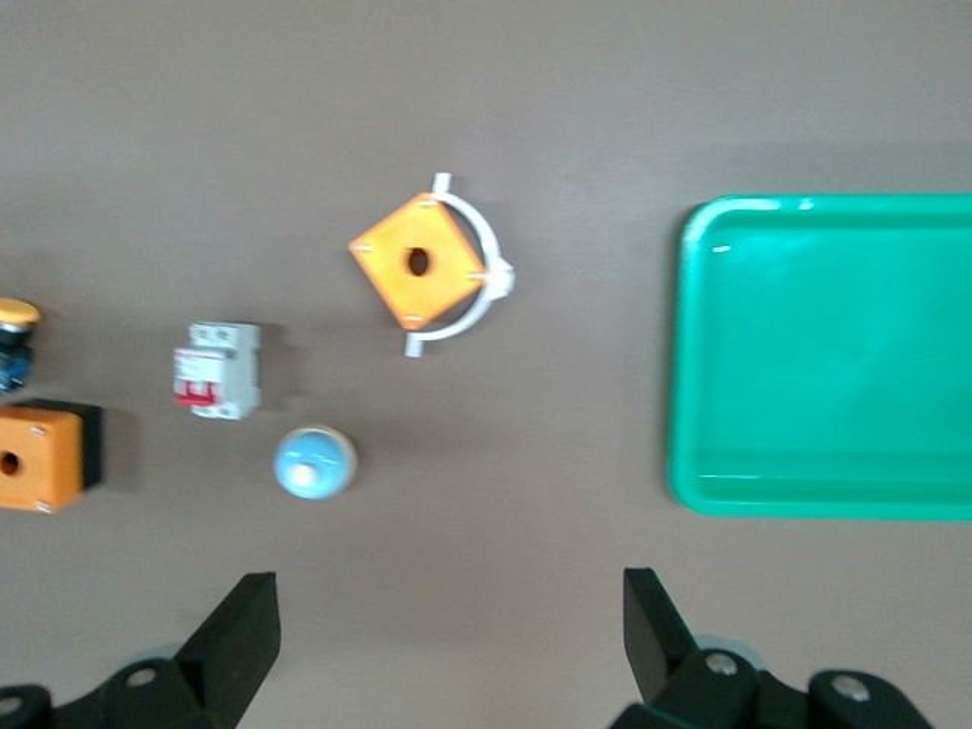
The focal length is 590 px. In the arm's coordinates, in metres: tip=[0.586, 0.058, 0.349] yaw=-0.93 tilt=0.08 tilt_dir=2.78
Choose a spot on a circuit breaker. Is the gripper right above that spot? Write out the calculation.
Circuit breaker: pixel (217, 386)
Spot straight below the gripper: (501, 371)
Gap right in the picture ≈ -0.217 m
Gap up in the picture ≈ 0.000 m
Picture right, in the arm's axes = (cos(yaw), sin(yaw)) = (cos(-0.93), sin(-0.93)) = (0.598, -0.802)
Picture up, in the arm's axes = (-sin(yaw), cos(yaw)) = (0.802, 0.598)
Move = gap right × picture right + gap up × picture up = -0.217 × (0.598, -0.802) + 0.000 × (0.802, 0.598) = (-0.130, 0.174) m
New position = tip + move = (0.586, 0.058) + (-0.130, 0.174) = (0.456, 0.232) m
Distance to move = √((-0.130)² + 0.174²) = 0.217 m
Lined up (within 0.02 m)? 0.217 ≥ 0.02, so no
